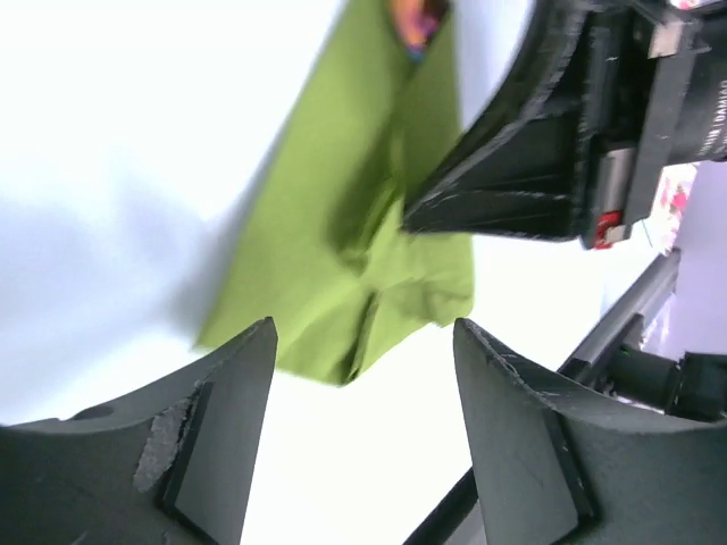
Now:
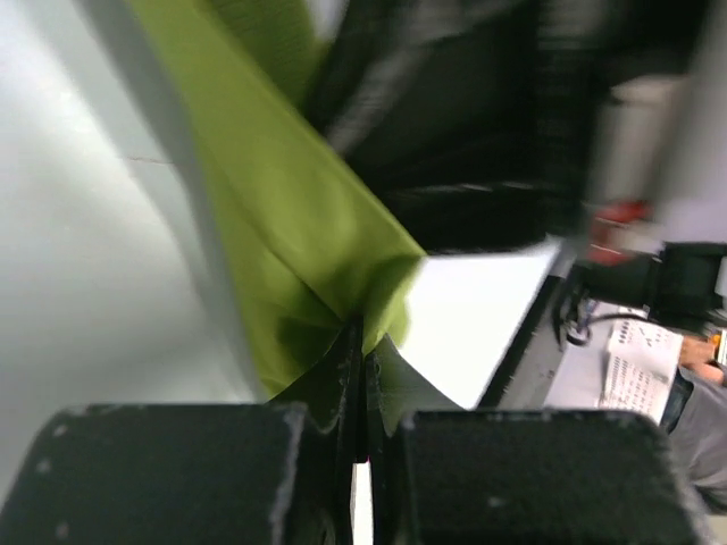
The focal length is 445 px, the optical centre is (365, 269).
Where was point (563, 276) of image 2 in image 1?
[591, 362]
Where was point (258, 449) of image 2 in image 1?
on the gripper
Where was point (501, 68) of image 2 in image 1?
[552, 125]
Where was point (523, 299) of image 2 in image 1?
[553, 358]
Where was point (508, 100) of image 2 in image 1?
[554, 141]
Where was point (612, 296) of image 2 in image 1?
[635, 389]
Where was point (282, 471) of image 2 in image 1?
on the gripper
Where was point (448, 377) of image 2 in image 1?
hidden
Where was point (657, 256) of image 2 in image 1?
[677, 358]
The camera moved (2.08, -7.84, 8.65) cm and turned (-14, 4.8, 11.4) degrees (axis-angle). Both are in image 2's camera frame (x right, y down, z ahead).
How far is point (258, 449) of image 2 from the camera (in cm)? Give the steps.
In image 1: it moves with the camera, so can't triangulate
Depth ≈ 3.2 cm
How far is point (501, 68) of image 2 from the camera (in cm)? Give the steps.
In image 1: (552, 125)
Lens distortion: small
Corrected for the turn = (552, 125) rotated by (14, -4.8, -11.4) degrees = (484, -37)
Disparity in y = -37 − 68 = -105 px
Pixels from centre = -37 − 269 = -306 px
Depth = (focal length × move down − pixels from centre × move ahead) ÷ disparity = (445 × (-7.84) − (-306) × 8.65) ÷ (-105) = (-3488.8 − (-2646.9)) ÷ (-105) = -841.9 ÷ (-105) = 8.0 cm
